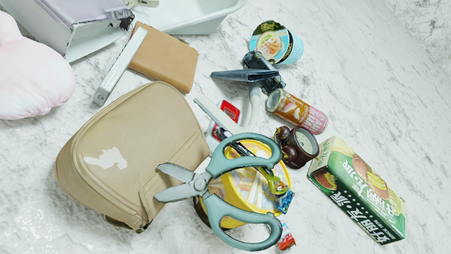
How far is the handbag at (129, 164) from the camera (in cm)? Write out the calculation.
Edge pixels: (180, 92), (84, 205)
Real size ≈ 20.1 cm
Apparent size = √((180 − 84)² + (205 − 92)²) = 148 px
Focal length ≈ 320 px
Depth = focal length × real size ÷ apparent size = 320 × 20.1 ÷ 148 = 43.5 cm
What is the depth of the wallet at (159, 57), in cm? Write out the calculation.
Edge pixels: (130, 36), (196, 66)
Real size ≈ 13.4 cm
Apparent size = √((196 − 130)² + (66 − 36)²) = 72 px
Depth = focal length × real size ÷ apparent size = 320 × 13.4 ÷ 72 = 59.6 cm
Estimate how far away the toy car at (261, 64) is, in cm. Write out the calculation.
Edge pixels: (247, 53), (276, 89)
Real size ≈ 10.9 cm
Apparent size = √((276 − 247)² + (89 − 53)²) = 46 px
Depth = focal length × real size ÷ apparent size = 320 × 10.9 ÷ 46 = 75.8 cm
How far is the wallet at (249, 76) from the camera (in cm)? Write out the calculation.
Edge pixels: (210, 75), (278, 75)
Real size ≈ 14.5 cm
Apparent size = 278 − 210 = 68 px
Depth = focal length × real size ÷ apparent size = 320 × 14.5 ÷ 68 = 68.2 cm
